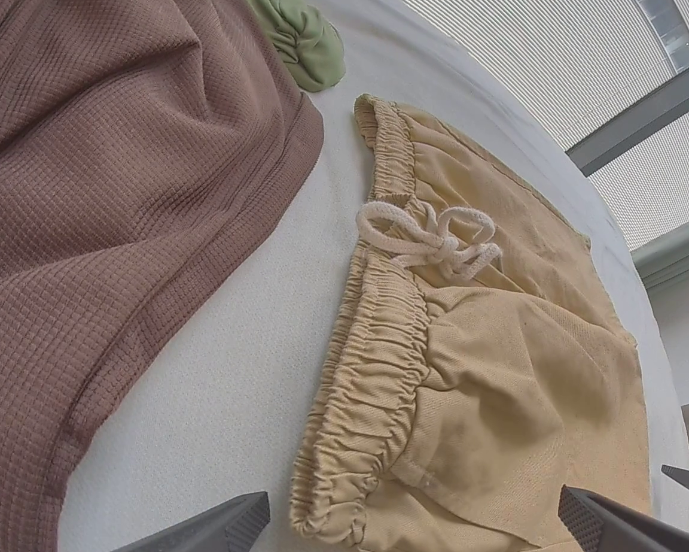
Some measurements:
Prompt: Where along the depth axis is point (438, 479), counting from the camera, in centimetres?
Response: Approximately 10.0 cm

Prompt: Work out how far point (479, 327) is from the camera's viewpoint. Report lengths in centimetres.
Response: Approximately 13.0 cm

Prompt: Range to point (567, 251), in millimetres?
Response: Approximately 375 mm

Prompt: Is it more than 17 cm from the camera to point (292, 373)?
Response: No

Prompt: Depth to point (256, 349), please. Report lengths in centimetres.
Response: Approximately 12.7 cm

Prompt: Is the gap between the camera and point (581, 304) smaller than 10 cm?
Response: No

